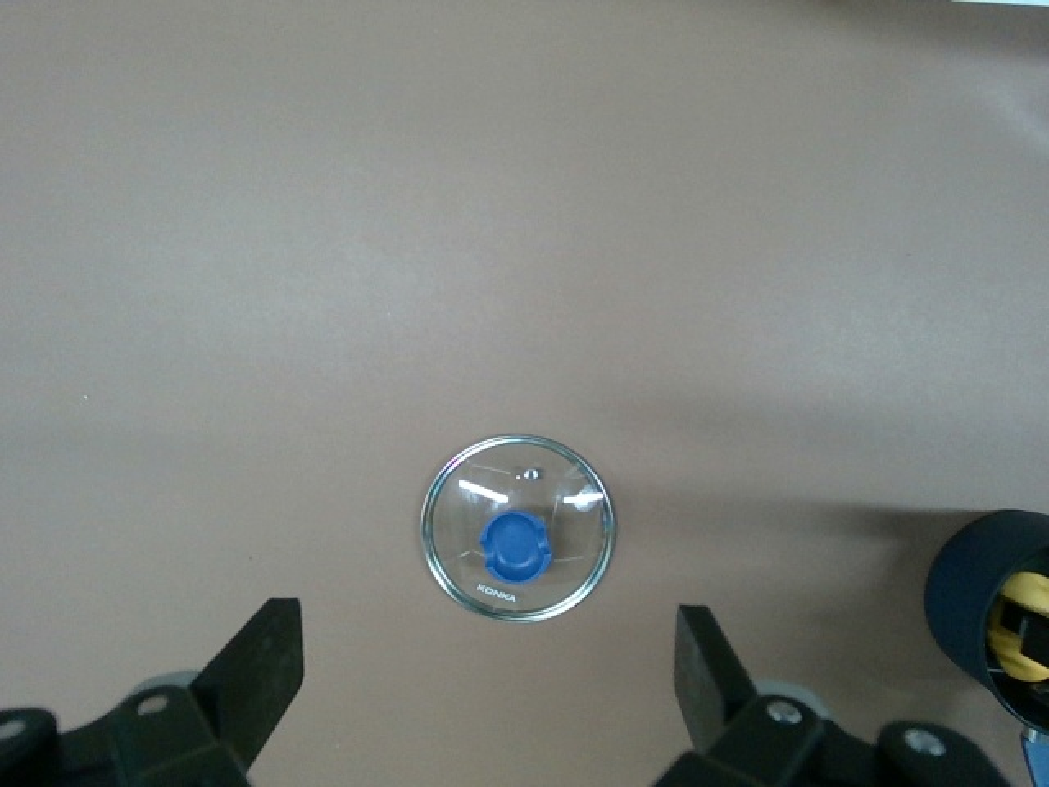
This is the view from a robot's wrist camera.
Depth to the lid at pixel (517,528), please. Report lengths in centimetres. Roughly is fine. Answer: 52 centimetres.
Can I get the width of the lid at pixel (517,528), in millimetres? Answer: 174 millimetres.
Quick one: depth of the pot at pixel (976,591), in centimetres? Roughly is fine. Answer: 51 centimetres.
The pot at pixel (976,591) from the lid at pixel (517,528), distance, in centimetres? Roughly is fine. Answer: 37 centimetres.
